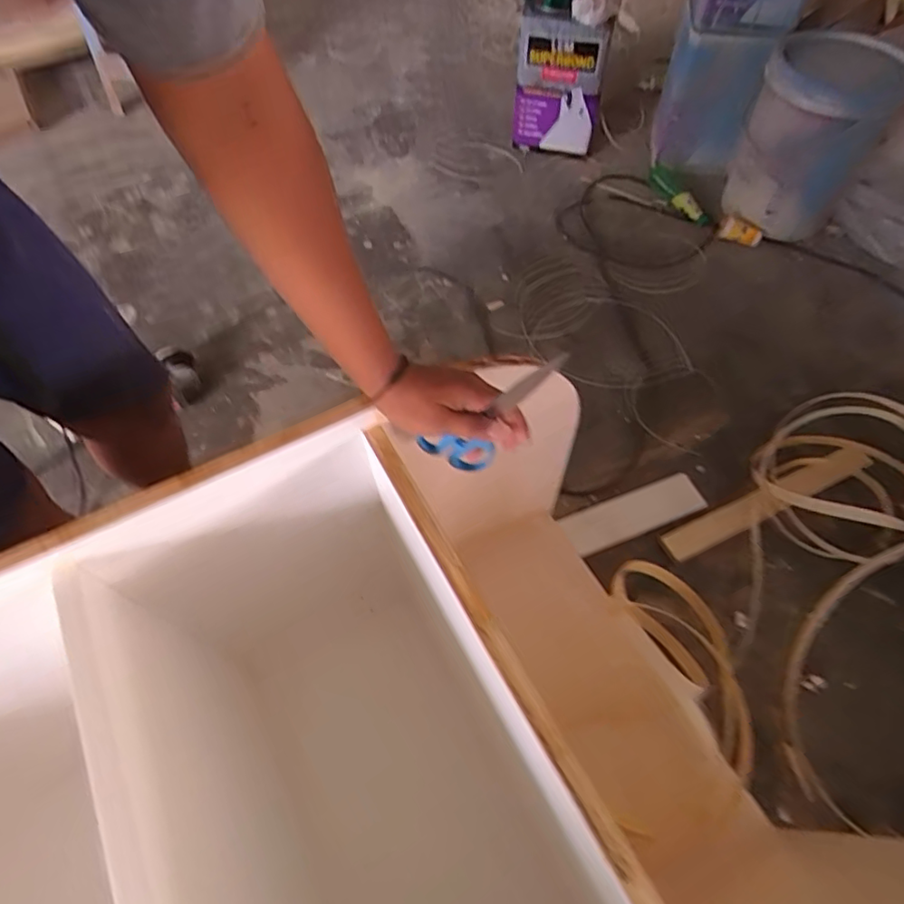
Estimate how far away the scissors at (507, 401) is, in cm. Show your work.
Opposite edges: (417, 445), (568, 356)
Physical size across the line of sight ≈ 15.5 cm
Size in pixels = √((568 − 417)² + (445 − 356)²) = 175 px
Focal length ≈ 580 px
Distance from the camera = focal length × physical size / size in pixels = 580 × 15.5 / 175 = 51.4 cm
